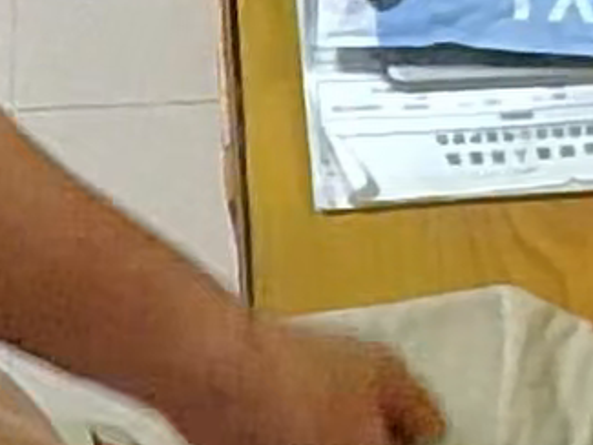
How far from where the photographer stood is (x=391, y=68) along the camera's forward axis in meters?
0.642

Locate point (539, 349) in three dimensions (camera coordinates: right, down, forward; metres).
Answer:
(0.112, 0.058, 0.603)

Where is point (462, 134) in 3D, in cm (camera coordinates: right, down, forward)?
(8.2, -4.5, 63.6)

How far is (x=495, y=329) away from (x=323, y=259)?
0.284 feet

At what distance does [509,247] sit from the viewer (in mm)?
617

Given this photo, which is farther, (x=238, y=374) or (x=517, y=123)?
(x=517, y=123)

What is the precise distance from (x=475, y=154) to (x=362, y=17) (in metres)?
0.088

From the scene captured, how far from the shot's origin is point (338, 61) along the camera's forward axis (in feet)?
2.100

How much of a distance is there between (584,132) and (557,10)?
0.203 feet

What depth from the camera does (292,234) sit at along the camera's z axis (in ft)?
2.053

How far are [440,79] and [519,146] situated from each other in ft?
0.170

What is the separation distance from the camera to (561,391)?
0.595m

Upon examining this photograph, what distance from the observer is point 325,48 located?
0.635 m

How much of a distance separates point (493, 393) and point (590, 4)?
0.642 feet

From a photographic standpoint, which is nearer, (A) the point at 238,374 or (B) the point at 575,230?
(A) the point at 238,374

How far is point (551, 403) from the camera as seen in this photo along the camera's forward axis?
593 mm

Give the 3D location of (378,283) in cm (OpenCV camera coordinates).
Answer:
(3.9, 2.9, 61.5)

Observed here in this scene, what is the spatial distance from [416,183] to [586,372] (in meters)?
0.119

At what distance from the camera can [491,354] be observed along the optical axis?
1.976ft

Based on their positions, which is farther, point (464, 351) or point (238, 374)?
point (464, 351)

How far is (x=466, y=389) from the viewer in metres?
0.598
